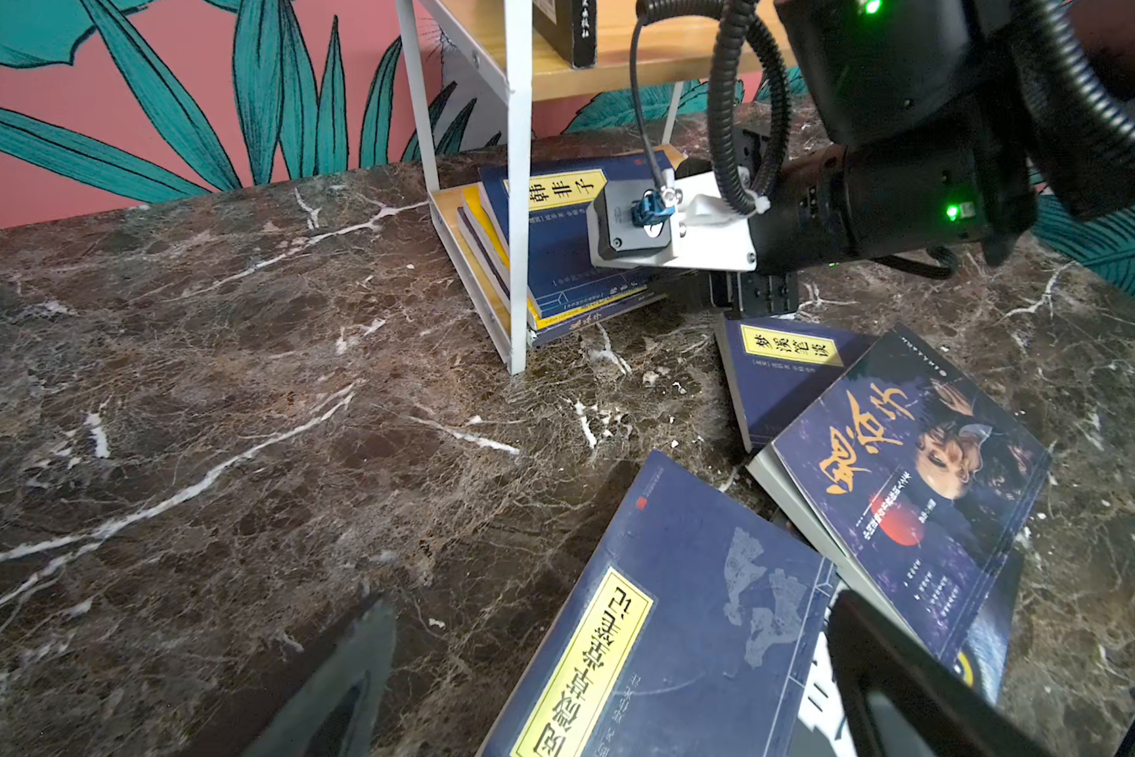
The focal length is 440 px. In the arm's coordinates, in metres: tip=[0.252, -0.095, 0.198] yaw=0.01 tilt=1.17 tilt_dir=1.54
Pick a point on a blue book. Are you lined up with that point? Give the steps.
Blue book: at (657, 680)
Where the gripper would land if lowered vertically: (569, 701)
Error right in the picture ≈ 0.046 m
Error up in the picture ≈ 0.009 m
Picture right, in the arm's axes = (cos(yaw), sin(yaw)) = (cos(0.01), sin(0.01)) = (1.000, 0.010)
Picture up, in the arm's axes = (-sin(yaw), cos(yaw)) = (-0.010, 1.000)
Move = error right × picture right + error up × picture up = 0.046 × (1.000, 0.010) + 0.009 × (-0.010, 1.000) = (0.046, 0.009) m
Goal = tip + move = (0.252, -0.095) + (0.046, 0.009) = (0.298, -0.086) m
Distance to move = √(0.046² + 0.009²) = 0.047 m
Lined up (within 0.02 m)? 0.047 ≥ 0.02, so no
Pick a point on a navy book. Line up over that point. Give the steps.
Navy book: at (569, 283)
Where the gripper would land if lowered vertically: (569, 701)
Error right in the picture ≈ -0.012 m
Error up in the picture ≈ 0.230 m
Picture right, in the arm's axes = (cos(yaw), sin(yaw)) = (cos(0.01), sin(0.01)) = (1.000, 0.010)
Picture up, in the arm's axes = (-sin(yaw), cos(yaw)) = (-0.010, 1.000)
Move = error right × picture right + error up × picture up = -0.012 × (1.000, 0.010) + 0.230 × (-0.010, 1.000) = (-0.014, 0.230) m
Goal = tip + move = (0.252, -0.095) + (-0.014, 0.230) = (0.238, 0.135) m
Distance to move = √((-0.014)² + 0.230²) = 0.230 m
Lined up to begin with (within 0.02 m)? 0.230 ≥ 0.02, so no
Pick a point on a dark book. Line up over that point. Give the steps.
Dark book: at (906, 469)
Where the gripper would land if lowered vertically: (569, 701)
Error right in the picture ≈ 0.230 m
Error up in the picture ≈ 0.122 m
Picture right, in the arm's axes = (cos(yaw), sin(yaw)) = (cos(0.01), sin(0.01)) = (1.000, 0.010)
Picture up, in the arm's axes = (-sin(yaw), cos(yaw)) = (-0.010, 1.000)
Move = error right × picture right + error up × picture up = 0.230 × (1.000, 0.010) + 0.122 × (-0.010, 1.000) = (0.229, 0.124) m
Goal = tip + move = (0.252, -0.095) + (0.229, 0.124) = (0.481, 0.029) m
Distance to move = √(0.229² + 0.124²) = 0.260 m
Lined up to begin with (within 0.02 m)? 0.260 ≥ 0.02, so no
